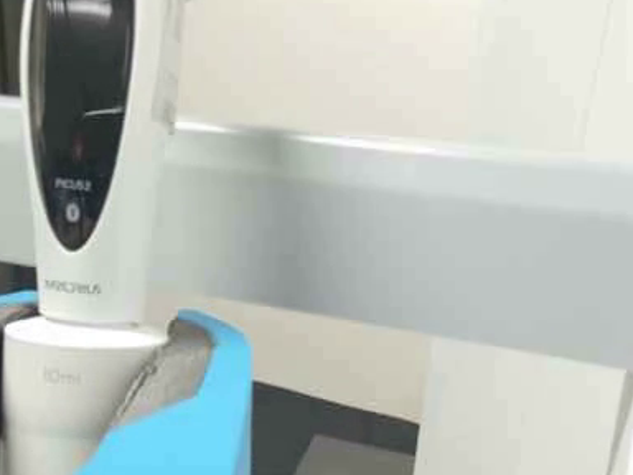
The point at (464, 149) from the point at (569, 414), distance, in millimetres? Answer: 178 millimetres
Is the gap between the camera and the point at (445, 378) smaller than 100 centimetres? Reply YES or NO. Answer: YES
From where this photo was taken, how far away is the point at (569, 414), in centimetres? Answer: 31.9 centimetres
